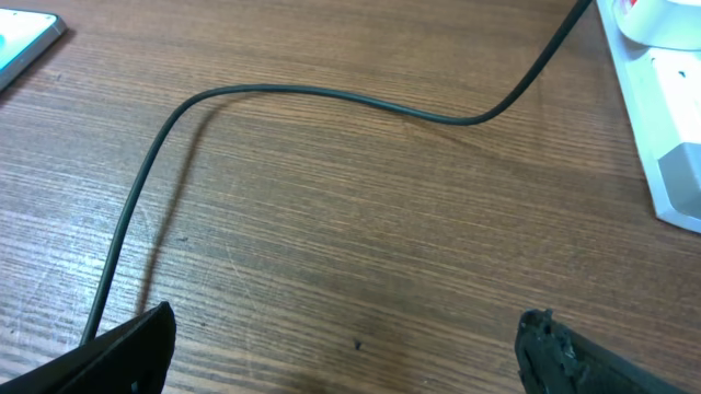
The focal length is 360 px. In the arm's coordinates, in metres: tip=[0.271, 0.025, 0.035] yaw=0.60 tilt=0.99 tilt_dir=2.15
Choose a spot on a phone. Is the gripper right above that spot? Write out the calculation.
Phone: at (30, 29)
Spot straight below the gripper: (343, 354)
Offset right in the picture: about -0.204 m
Offset up in the picture: about 0.188 m
Picture right, in the arm's axes = (cos(yaw), sin(yaw)) = (cos(0.60), sin(0.60)) = (0.825, 0.565)
Picture up, in the arm's axes = (-sin(yaw), cos(yaw)) = (-0.565, 0.825)
Move = offset right * picture right + offset up * picture up = -0.204 * (0.825, 0.565) + 0.188 * (-0.565, 0.825) = (-0.275, 0.040) m
New position = tip + move = (0.271, 0.025) + (-0.275, 0.040) = (-0.004, 0.065) m
Length of the move = sqrt((-0.275)^2 + 0.040^2) = 0.278 m
Lined up (within 0.02 m)? 0.278 >= 0.02, so no
